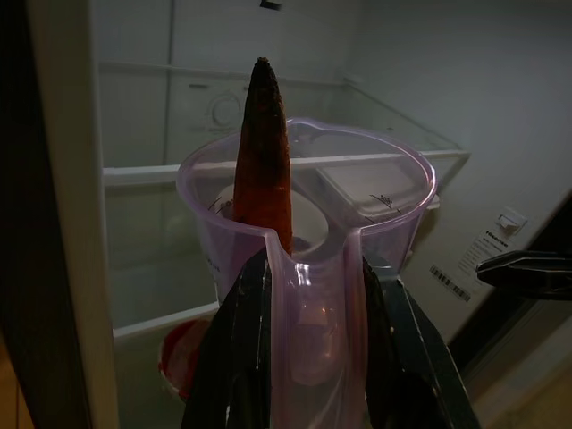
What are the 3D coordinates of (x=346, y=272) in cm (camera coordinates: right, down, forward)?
(1.6, 1.5, 9.4)

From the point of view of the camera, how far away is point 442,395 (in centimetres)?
6.0

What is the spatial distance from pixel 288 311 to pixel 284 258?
0.57 inches

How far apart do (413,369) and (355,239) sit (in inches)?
1.62

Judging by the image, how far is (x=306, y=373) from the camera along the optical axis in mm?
97

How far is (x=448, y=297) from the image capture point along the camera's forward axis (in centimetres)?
50.0

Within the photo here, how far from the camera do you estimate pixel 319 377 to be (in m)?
0.097

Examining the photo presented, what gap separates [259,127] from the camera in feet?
0.358

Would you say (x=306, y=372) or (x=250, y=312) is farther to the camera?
(x=306, y=372)

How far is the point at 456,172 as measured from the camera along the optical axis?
46.0cm

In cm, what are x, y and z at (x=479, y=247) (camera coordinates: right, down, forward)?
(24.7, 4.1, 45.4)

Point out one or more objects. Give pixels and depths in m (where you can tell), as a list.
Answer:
- carrot [263,152]: 0.112 m
- handle [308,331]

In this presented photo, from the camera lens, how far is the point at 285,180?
116mm

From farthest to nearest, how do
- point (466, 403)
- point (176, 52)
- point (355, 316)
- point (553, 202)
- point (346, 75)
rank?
point (346, 75), point (176, 52), point (553, 202), point (355, 316), point (466, 403)

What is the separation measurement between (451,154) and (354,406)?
40.1 centimetres

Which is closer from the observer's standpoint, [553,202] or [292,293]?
[292,293]

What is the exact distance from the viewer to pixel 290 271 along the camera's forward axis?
9.9cm

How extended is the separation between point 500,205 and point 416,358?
43.0 centimetres
